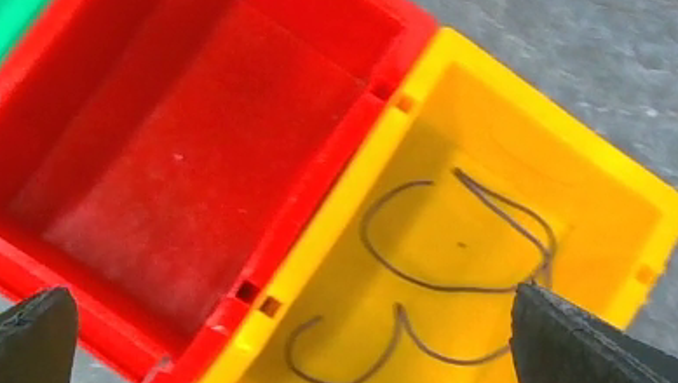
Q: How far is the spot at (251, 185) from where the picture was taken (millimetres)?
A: 344 mm
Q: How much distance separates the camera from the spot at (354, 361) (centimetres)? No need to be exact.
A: 34 cm
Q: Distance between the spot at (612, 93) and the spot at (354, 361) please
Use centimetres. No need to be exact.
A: 18 cm
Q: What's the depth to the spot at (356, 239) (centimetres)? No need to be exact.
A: 35 cm
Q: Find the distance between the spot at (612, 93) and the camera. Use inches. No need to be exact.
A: 15 in
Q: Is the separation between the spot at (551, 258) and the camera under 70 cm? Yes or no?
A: yes
